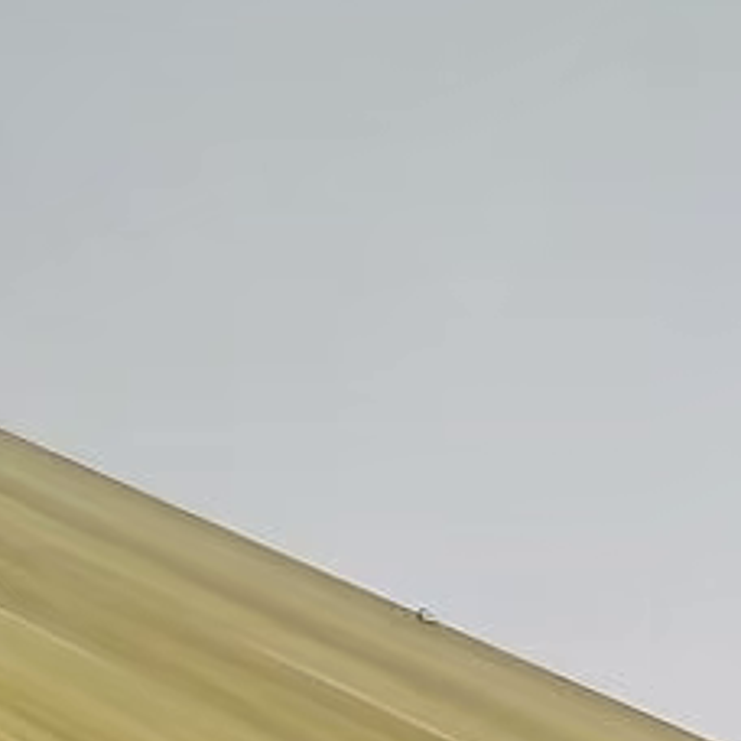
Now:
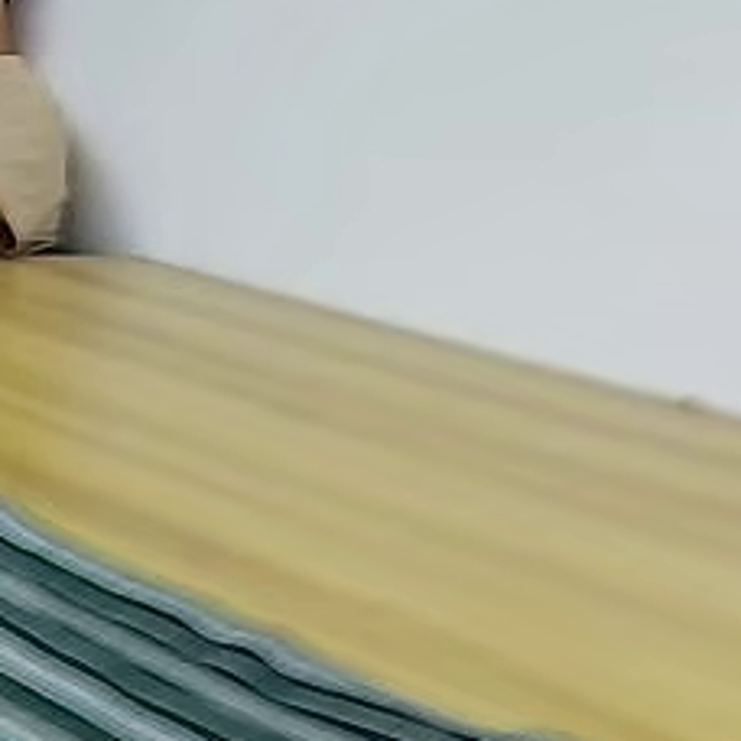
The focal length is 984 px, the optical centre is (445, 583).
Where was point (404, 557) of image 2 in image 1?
out of view
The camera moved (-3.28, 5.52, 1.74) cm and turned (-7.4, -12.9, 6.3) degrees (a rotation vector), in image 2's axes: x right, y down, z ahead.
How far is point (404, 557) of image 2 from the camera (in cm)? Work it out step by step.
In image 1: out of view, so can't triangulate
Estimated depth ≈ 42.3 cm
